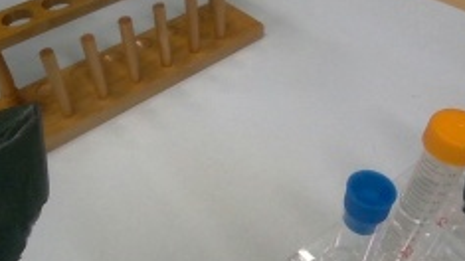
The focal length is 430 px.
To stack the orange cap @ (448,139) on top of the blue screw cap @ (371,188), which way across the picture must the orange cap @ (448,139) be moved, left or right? Left.
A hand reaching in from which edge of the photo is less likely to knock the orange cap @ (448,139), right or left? Left.
